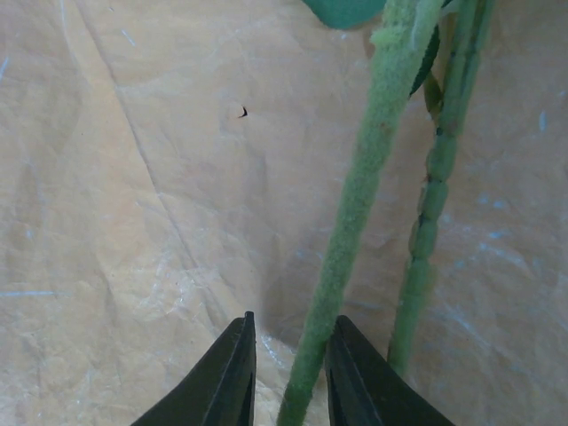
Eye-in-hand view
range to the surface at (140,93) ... 12.6 centimeters
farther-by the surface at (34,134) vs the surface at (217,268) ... 2.4 centimeters
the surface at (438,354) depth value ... 8.5 centimeters
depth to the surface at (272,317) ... 10.1 centimeters
